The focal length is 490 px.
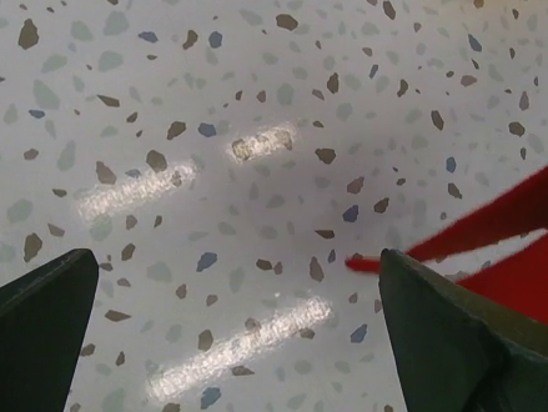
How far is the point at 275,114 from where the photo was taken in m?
0.42

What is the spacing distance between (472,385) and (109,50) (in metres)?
0.37

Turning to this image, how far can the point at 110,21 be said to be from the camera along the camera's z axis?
384 mm

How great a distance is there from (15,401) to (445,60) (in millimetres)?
488

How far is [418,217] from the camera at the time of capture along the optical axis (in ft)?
1.50

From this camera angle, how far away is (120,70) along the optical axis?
383 millimetres

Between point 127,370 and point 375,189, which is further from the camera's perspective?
point 375,189

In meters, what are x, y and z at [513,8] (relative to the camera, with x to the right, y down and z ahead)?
(0.265, -0.219, 0.529)

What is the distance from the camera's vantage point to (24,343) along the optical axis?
0.335 ft

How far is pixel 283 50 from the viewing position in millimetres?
431

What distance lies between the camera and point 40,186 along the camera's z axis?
13.95 inches

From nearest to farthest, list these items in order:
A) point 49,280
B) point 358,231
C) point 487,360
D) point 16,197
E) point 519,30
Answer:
point 487,360 → point 49,280 → point 16,197 → point 358,231 → point 519,30

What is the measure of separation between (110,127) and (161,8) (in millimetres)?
114

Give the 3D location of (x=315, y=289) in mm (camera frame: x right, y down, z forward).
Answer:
(34, 69, 415)

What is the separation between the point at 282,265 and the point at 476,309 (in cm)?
31.4

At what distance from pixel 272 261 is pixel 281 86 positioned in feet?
0.50

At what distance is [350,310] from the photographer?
0.42m

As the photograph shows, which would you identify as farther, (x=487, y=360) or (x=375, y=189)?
(x=375, y=189)

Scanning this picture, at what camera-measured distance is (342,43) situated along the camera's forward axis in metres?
0.45

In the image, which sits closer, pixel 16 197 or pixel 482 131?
pixel 16 197

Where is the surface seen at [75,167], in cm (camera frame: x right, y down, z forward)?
(-15.1, -2.9, 36.4)

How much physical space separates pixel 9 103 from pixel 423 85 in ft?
1.21

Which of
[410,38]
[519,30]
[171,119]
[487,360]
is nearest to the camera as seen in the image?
[487,360]
